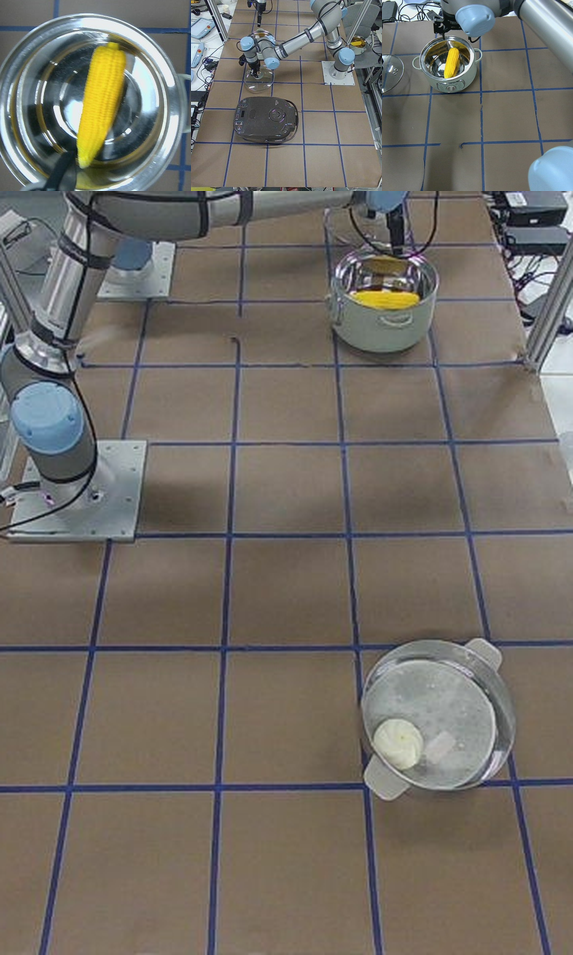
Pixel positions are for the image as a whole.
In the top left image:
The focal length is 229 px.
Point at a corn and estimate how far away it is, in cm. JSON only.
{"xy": [101, 102], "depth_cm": 30.8}
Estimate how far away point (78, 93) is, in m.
0.373
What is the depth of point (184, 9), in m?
0.395
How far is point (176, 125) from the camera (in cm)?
26.4
